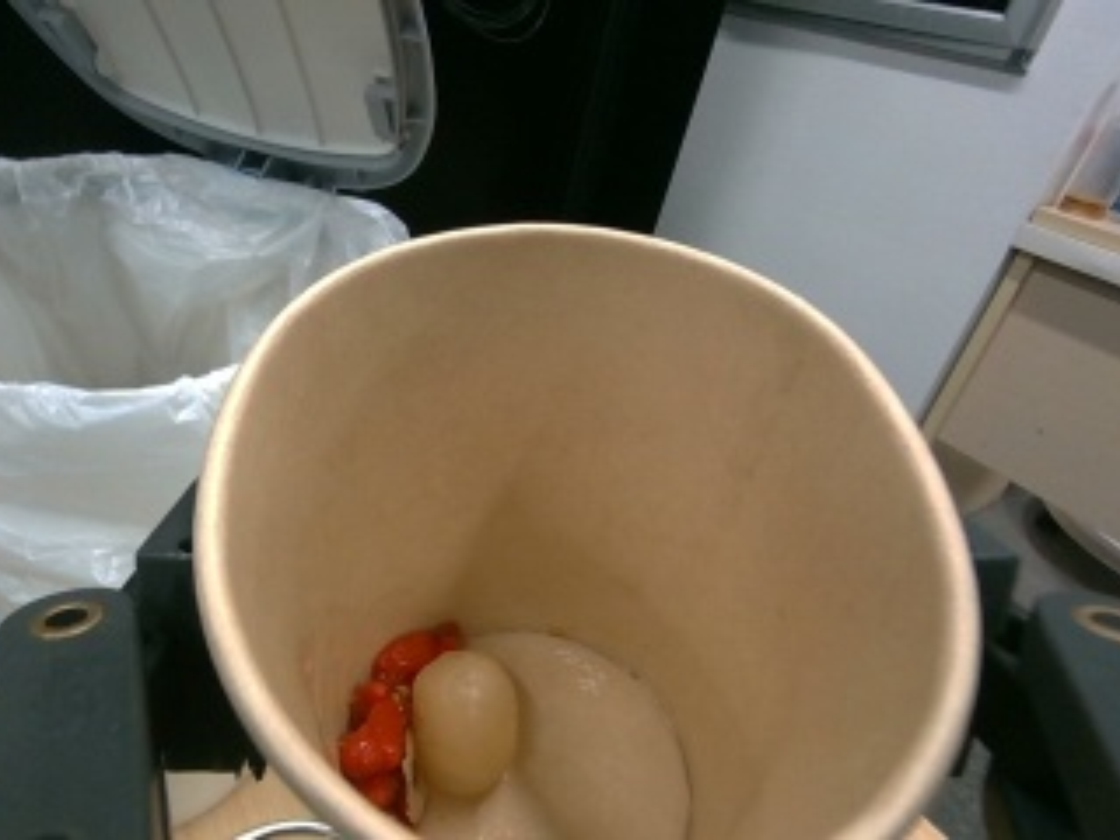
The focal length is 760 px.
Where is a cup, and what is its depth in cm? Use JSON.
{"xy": [565, 526], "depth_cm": 14.2}
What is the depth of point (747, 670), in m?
0.108
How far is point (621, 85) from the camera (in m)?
1.393
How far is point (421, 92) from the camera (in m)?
0.281
